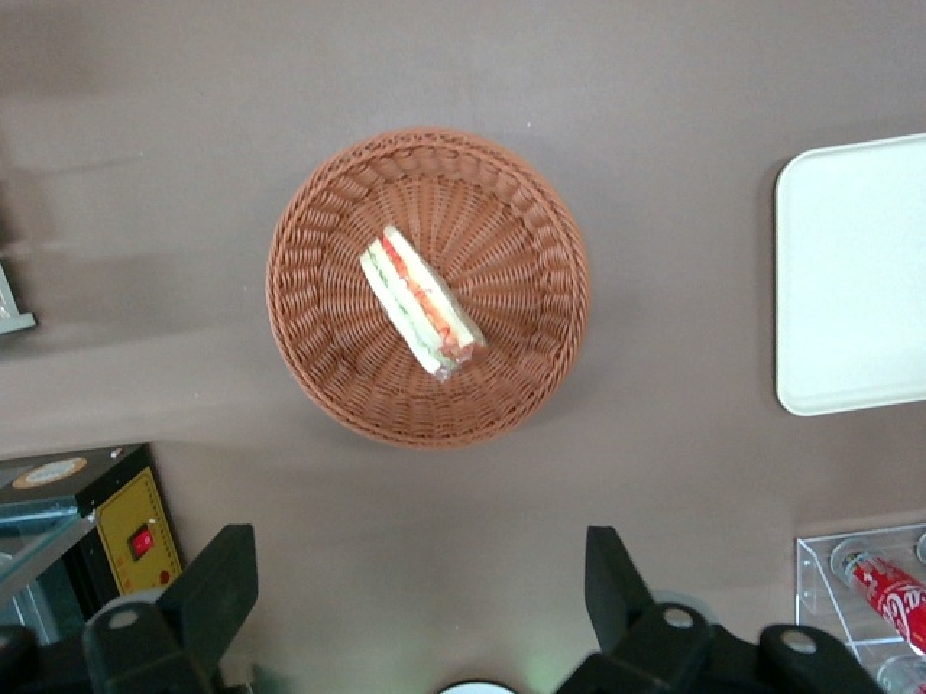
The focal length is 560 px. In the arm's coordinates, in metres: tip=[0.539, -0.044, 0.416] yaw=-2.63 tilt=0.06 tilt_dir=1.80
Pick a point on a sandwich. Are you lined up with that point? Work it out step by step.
Sandwich: pixel (420, 302)
Spot straight below the gripper: (455, 340)
Offset right in the image: about -0.029 m
Offset up in the image: about 0.026 m
Image right, in the arm's axes = (cos(yaw), sin(yaw)) = (cos(-2.63), sin(-2.63)) = (-0.872, -0.490)
Image up, in the arm's axes = (-sin(yaw), cos(yaw)) = (0.490, -0.872)
Move = offset right * image right + offset up * image up = -0.029 * (-0.872, -0.490) + 0.026 * (0.490, -0.872) = (0.038, -0.008) m
Goal = tip + move = (0.539, -0.044) + (0.038, -0.008) = (0.577, -0.052) m
Distance to move = sqrt(0.038^2 + (-0.008)^2) = 0.039 m
Lined up (within 0.02 m)? 0.039 >= 0.02, so no
